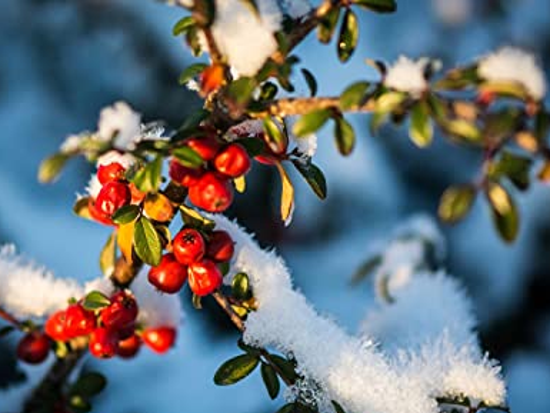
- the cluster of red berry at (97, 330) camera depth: 25 cm.
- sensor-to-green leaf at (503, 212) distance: 22 cm.
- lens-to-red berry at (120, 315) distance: 25 cm.
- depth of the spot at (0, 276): 28 cm.
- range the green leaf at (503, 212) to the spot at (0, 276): 13 cm.
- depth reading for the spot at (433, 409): 23 cm.
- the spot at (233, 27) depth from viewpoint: 22 cm.
